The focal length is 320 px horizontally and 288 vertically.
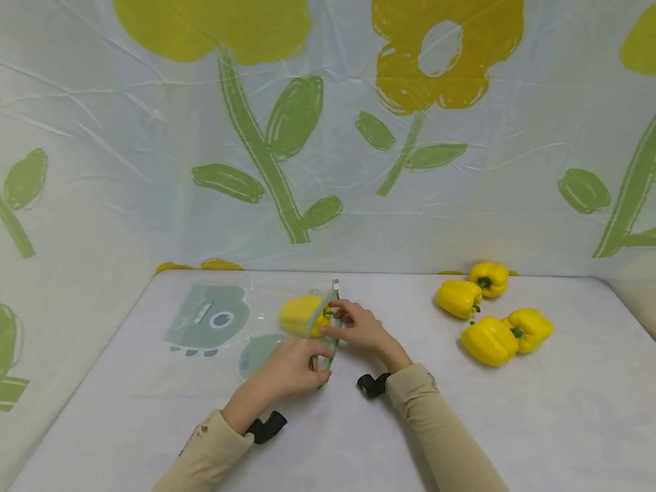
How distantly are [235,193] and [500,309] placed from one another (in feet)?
1.815

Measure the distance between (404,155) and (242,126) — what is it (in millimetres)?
245

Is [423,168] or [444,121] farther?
[423,168]

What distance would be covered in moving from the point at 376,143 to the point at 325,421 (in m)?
0.462

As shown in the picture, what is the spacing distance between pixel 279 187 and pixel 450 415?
0.446 m

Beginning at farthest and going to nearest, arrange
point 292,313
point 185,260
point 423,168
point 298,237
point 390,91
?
1. point 185,260
2. point 298,237
3. point 292,313
4. point 423,168
5. point 390,91

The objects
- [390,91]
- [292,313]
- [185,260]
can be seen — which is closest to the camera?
[390,91]

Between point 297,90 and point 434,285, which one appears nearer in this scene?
point 297,90

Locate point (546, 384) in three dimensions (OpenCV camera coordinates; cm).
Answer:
(35.6, 25.1, 49.6)

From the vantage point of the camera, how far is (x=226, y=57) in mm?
396

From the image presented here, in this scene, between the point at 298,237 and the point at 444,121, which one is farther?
the point at 298,237

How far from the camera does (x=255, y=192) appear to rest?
567mm

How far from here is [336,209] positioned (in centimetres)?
57.4

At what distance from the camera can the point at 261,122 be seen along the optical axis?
1.564ft

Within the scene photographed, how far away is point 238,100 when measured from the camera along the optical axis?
1.468 feet

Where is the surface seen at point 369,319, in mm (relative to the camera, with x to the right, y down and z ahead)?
(72, 142, 550)

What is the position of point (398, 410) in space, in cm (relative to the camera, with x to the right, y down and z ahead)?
(10.0, 26.1, 45.1)

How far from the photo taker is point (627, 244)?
567 mm

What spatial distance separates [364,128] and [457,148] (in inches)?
5.81

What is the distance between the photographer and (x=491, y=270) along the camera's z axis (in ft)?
2.013

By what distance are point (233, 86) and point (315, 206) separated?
232 millimetres

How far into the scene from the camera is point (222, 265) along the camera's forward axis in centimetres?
72.6

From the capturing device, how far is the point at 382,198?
548 millimetres
